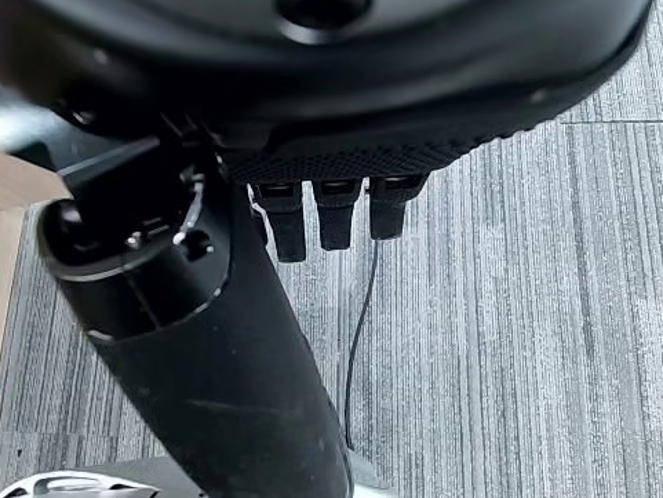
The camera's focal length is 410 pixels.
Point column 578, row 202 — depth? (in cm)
60.7
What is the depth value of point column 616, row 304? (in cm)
56.1
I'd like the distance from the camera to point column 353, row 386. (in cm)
53.8
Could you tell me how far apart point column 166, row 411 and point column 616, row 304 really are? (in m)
0.628
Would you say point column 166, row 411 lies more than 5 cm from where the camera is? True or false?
True.
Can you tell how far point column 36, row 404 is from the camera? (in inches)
20.9
